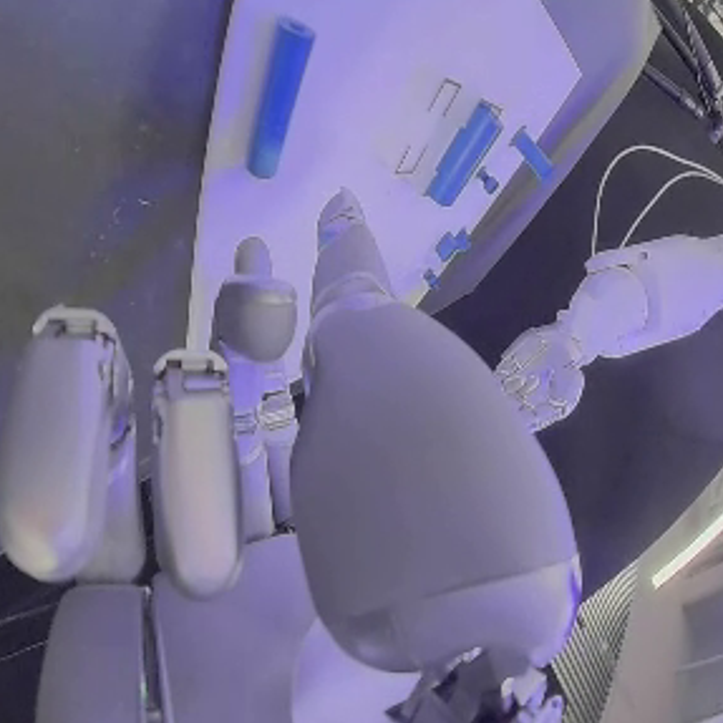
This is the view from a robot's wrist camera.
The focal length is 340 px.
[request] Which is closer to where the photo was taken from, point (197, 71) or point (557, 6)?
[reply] Point (197, 71)
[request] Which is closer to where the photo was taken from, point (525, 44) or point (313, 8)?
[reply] Point (313, 8)
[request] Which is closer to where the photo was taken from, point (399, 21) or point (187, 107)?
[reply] Point (187, 107)
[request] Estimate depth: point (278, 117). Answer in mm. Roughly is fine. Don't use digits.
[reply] One hundred three millimetres
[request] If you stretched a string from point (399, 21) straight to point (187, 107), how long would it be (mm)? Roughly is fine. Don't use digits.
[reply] Ninety-four millimetres
